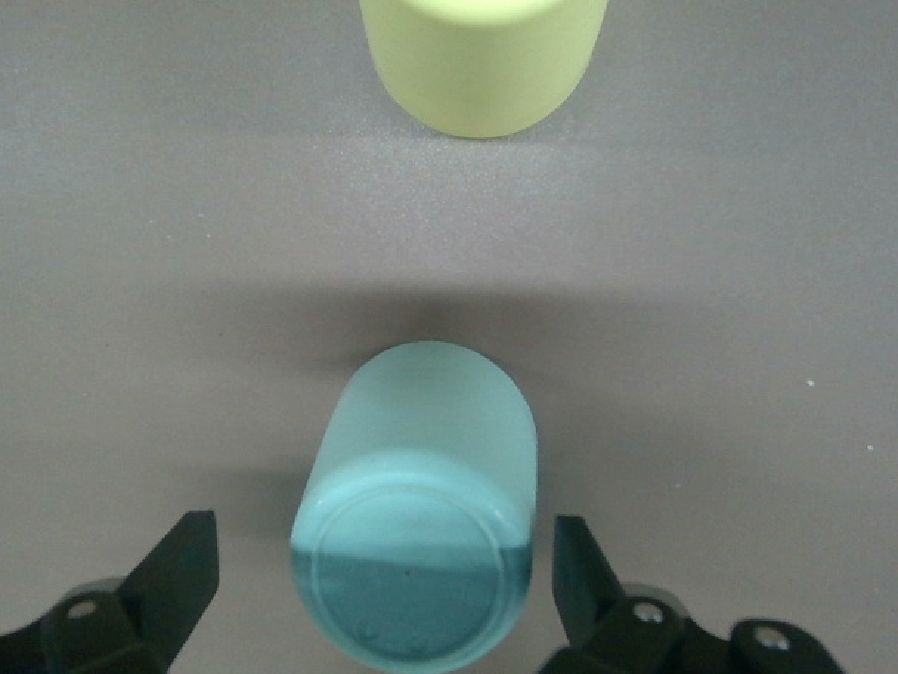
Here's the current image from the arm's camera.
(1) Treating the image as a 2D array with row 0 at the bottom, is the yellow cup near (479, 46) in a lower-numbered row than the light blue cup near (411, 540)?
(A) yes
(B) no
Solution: B
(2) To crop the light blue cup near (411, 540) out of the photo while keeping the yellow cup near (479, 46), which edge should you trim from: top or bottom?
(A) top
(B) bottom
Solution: B
